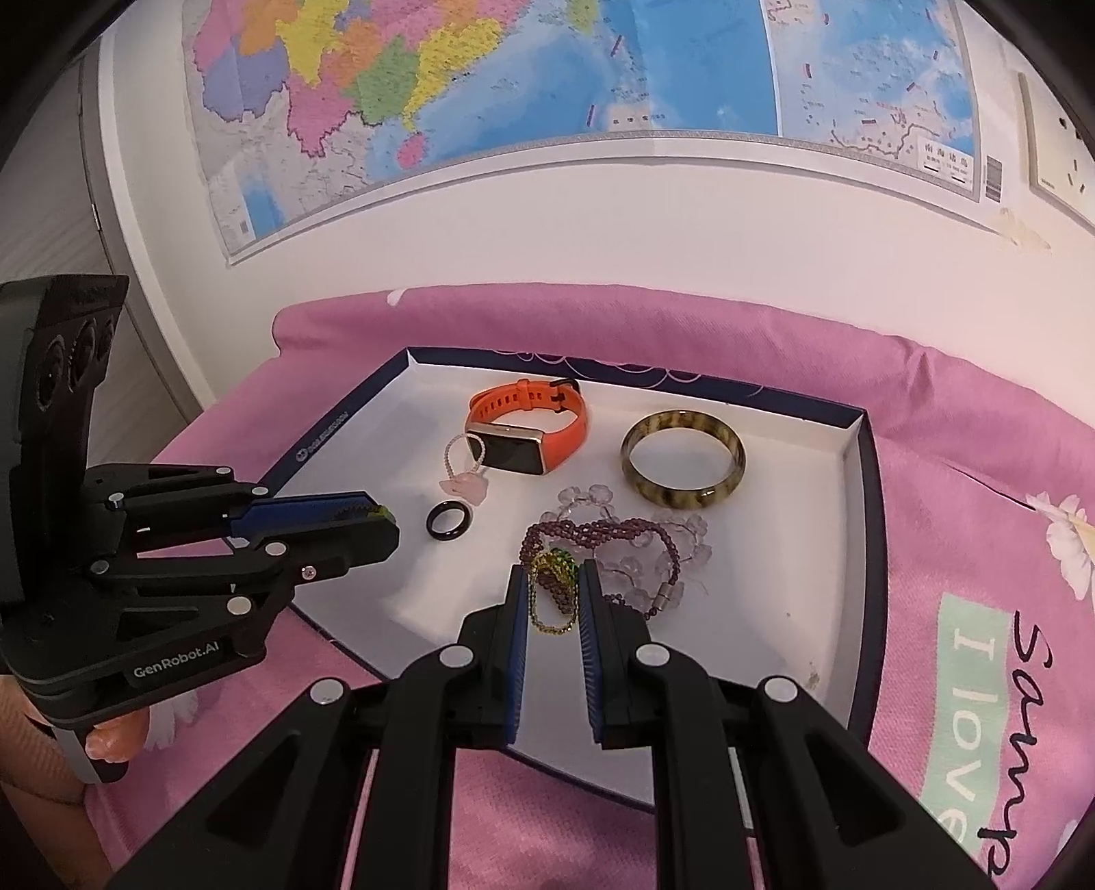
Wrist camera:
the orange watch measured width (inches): 2.4
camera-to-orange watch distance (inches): 7.9
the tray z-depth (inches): 5.7
